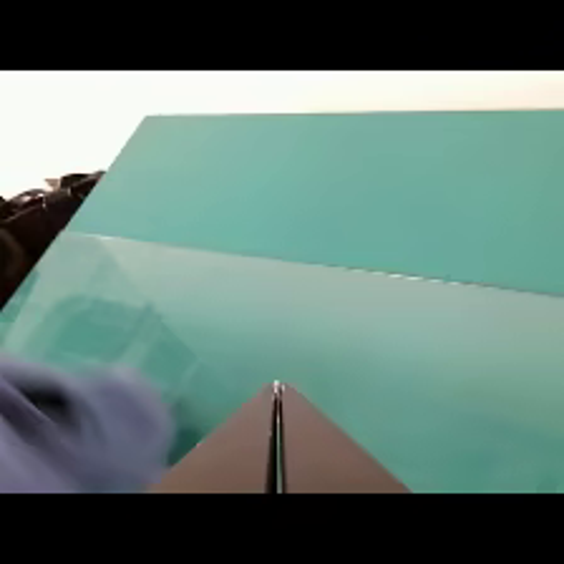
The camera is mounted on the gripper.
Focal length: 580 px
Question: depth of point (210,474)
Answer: 11.1 cm

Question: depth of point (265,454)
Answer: 12.1 cm

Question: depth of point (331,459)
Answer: 11.7 cm

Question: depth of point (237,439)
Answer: 12.8 cm

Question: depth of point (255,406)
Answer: 15.1 cm

